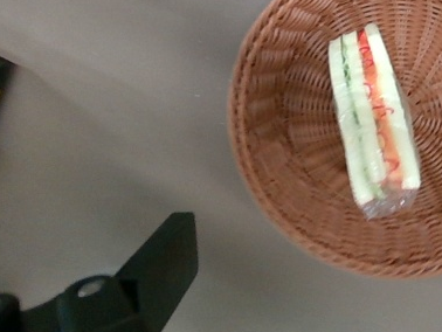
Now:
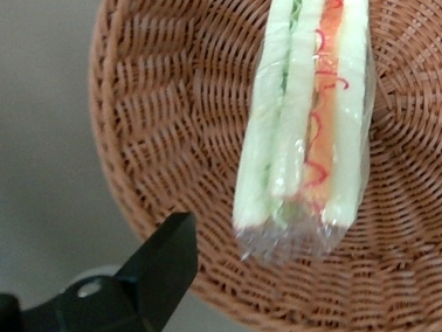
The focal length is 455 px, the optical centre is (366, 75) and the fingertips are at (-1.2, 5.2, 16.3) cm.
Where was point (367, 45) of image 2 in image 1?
[396, 83]
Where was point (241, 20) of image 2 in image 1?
[309, 85]
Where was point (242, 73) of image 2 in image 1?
[319, 118]
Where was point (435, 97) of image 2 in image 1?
out of view
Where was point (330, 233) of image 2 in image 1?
[409, 194]
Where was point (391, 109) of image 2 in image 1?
[420, 113]
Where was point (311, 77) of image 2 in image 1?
[371, 112]
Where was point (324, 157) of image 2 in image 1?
[394, 155]
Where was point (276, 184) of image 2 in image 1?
[374, 176]
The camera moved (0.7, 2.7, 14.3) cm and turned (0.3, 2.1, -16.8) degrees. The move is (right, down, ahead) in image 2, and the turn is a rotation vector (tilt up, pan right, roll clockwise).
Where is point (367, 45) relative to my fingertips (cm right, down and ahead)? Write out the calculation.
Match in image 1: (396, 83)
Lens distortion: small
Corrected for the turn = (396, 83) rotated by (-0.3, -2.1, 16.8) degrees = (376, 91)
Parallax in y = 91 - 45 = 46 px
Pixels from centre = 91 - 75 = 16 px
Depth = (focal length * move down - pixels from centre * move ahead) / parallax = (455 * 2.7 - 16 * 14.3) / 46 = (1228.5 - 228.8) / 46 = 999.7 / 46 = 21.7 cm
Right of the camera = (x - centre x) * depth / focal length = (367 - 366) * 21.7 / 455 = 0.0 cm
Down from the camera = (y - centre y) * depth / focal length = (45 - 75) * 21.7 / 455 = -1.4 cm
From the fingertips = (right, down, depth) - fingertips = (0.0, -1.4, 21.7) - (-1.2, 5.2, 16.3) = (1.2, -6.6, 5.4) cm
Between the fingers? no
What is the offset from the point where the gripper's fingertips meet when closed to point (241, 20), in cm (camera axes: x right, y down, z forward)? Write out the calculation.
Match in image 1: (309, 85)
Lens distortion: small
Corrected for the turn = (309, 85) rotated by (-0.3, -2.1, 16.8) degrees = (291, 68)
Parallax in x = 291 - 241 = 50 px
Pixels from centre = 291 - 366 = -75 px
Depth = (focal length * move right - pixels from centre * move ahead) / parallax = (455 * 0.7 - (-75) * 14.3) / 50 = (318.5 - (-1072.5)) / 50 = 1391 / 50 = 27.8 cm
Right of the camera = (x - centre x) * depth / focal length = (241 - 366) * 27.8 / 455 = -7.6 cm
Down from the camera = (y - centre y) * depth / focal length = (20 - 75) * 27.8 / 455 = -3.4 cm
From the fingertips = (right, down, depth) - fingertips = (-7.6, -3.4, 27.8) - (-1.2, 5.2, 16.3) = (-6.4, -8.6, 11.5) cm
Between the fingers? no
